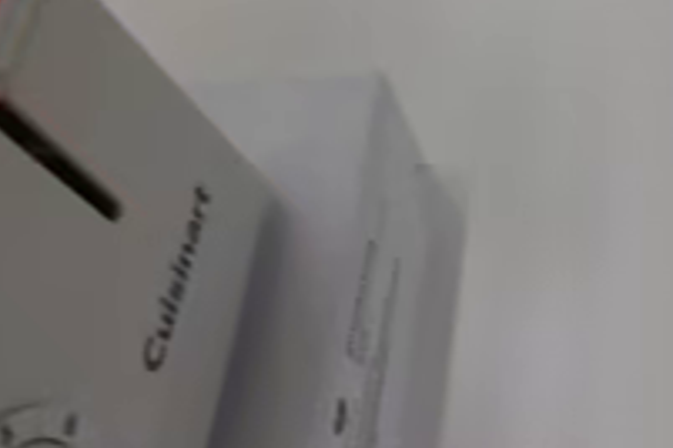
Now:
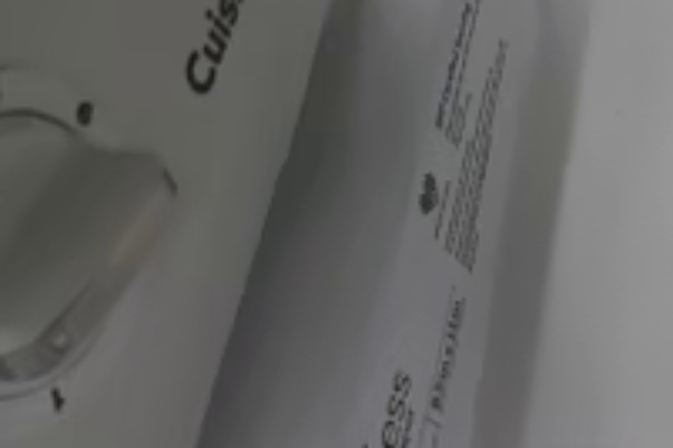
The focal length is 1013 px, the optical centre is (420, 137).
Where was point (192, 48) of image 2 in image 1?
[148, 334]
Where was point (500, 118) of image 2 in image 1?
[396, 326]
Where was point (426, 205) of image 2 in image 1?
[338, 427]
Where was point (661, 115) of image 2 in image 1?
[530, 317]
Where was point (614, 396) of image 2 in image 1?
out of view
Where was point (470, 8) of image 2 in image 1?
[372, 243]
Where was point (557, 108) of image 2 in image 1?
[443, 306]
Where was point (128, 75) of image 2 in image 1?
[103, 377]
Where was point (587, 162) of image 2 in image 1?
[469, 358]
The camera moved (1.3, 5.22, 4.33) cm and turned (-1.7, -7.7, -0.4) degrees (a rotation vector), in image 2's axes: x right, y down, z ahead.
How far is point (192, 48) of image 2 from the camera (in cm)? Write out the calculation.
Match in image 1: (148, 334)
Lens distortion: small
Without the rotation = (148, 334) rotated by (1.7, 7.7, 0.4) degrees = (290, 297)
Parallax in y = 297 − 48 = 249 px
Pixels from centre = 297 − 137 = 160 px
Depth = (focal length × move down − pixels from centre × move ahead) / parallax = (1013 × 5.22 − 160 × 4.33) / 249 = (5287.86 − 692.8) / 249 = 4595.06 / 249 = 18.5 cm
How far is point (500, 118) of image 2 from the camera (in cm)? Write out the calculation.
Match in image 1: (396, 326)
Lens distortion: small
Without the rotation = (396, 326) rotated by (1.7, 7.7, 0.4) degrees = (531, 296)
Parallax in y = 296 − 118 = 178 px
Pixels from centre = 296 − 137 = 159 px
Depth = (focal length × move down − pixels from centre × move ahead) / parallax = (1013 × 5.22 − 159 × 4.33) / 178 = (5287.86 − 688.47) / 178 = 4599.39 / 178 = 25.8 cm
